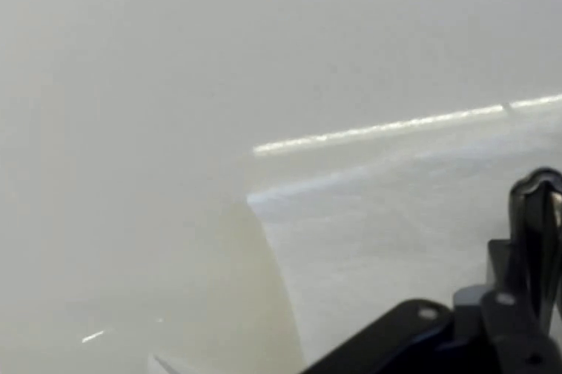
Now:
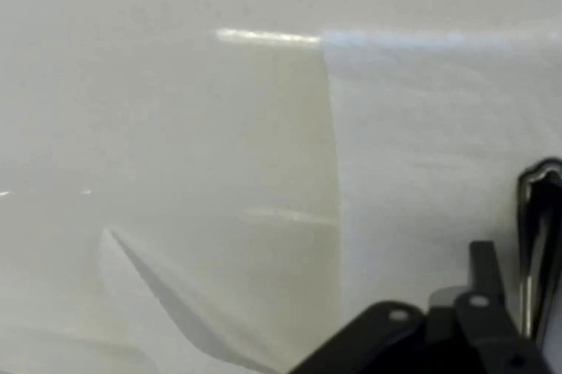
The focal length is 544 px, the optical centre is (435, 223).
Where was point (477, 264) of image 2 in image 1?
on the gripper
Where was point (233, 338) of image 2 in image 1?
out of view
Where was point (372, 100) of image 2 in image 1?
[295, 232]
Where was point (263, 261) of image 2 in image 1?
[261, 367]
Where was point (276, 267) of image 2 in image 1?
[271, 369]
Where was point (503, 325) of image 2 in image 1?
on the gripper
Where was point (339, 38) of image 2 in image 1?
[262, 197]
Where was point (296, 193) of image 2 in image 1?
[267, 310]
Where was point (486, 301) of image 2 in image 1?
on the gripper
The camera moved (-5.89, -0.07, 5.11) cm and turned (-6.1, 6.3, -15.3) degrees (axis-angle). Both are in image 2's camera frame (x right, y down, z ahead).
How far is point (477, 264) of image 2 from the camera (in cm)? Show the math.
In image 1: it moves with the camera, so can't triangulate
Depth ≈ 15.0 cm
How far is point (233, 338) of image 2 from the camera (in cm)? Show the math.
In image 1: out of view, so can't triangulate
Depth ≈ 21.7 cm
